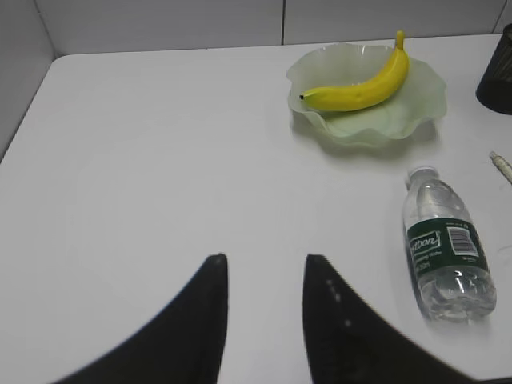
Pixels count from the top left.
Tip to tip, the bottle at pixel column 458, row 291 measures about 0.16 m.
